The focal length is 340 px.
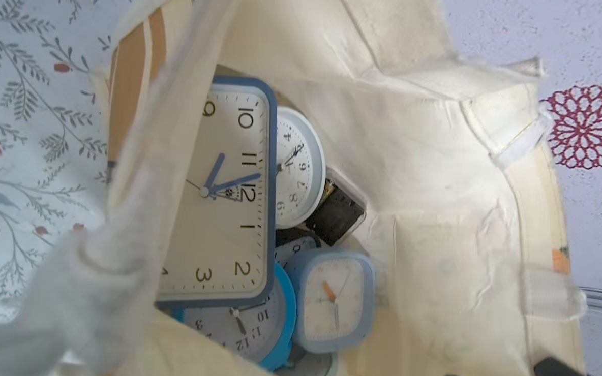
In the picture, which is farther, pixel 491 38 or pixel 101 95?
pixel 491 38

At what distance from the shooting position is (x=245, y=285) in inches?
8.38

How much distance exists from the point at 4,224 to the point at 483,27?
0.67 m

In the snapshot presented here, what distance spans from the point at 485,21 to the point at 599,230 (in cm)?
49.8

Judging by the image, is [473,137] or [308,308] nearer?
[473,137]

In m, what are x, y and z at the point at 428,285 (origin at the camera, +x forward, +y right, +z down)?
(0.313, 0.117, 0.085)

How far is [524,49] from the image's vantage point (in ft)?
1.83

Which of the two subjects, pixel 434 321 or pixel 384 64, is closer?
pixel 384 64

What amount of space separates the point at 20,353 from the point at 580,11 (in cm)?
66.9

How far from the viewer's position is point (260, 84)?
20.1cm

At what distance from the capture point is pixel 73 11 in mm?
291

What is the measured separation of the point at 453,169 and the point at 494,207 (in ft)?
0.14

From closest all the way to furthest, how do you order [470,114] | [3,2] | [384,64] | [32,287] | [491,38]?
[32,287] < [384,64] < [470,114] < [3,2] < [491,38]

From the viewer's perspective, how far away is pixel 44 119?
0.906 ft

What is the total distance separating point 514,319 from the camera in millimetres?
257

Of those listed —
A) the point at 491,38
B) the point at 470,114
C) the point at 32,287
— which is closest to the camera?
the point at 32,287

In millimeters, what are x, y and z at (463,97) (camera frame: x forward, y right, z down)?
(226, 106, -55)

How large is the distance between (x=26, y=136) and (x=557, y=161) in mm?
812

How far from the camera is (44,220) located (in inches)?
10.72

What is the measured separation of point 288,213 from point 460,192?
147 millimetres

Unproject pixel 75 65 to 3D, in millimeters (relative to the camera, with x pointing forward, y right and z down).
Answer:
(290, -190, -97)

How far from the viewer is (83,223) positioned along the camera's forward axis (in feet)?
0.94

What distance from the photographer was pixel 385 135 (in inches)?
11.31
